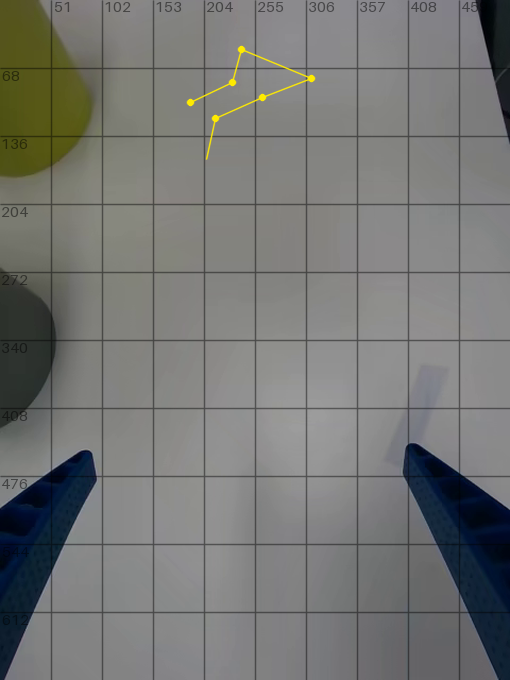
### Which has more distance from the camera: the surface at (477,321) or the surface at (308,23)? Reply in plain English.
I'd go with the surface at (308,23).

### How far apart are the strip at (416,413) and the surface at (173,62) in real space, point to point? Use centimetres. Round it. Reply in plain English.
The distance is about 48 centimeters.

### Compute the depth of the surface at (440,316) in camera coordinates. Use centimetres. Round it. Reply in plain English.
It's about 35 centimeters away.

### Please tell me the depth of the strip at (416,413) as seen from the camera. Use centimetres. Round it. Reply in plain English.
That's 33 centimeters.

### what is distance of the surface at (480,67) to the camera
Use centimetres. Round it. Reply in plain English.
About 42 centimeters.

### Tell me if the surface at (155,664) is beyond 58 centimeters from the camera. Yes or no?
no

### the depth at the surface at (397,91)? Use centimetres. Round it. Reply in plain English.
Roughly 43 centimeters from the viewpoint.

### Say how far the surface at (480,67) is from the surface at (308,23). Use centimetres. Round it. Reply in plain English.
About 20 centimeters apart.

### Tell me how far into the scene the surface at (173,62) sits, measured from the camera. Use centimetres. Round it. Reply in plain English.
The depth is 50 centimeters.

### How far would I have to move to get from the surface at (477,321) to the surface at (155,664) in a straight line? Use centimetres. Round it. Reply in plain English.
Estimated: 36 centimeters.

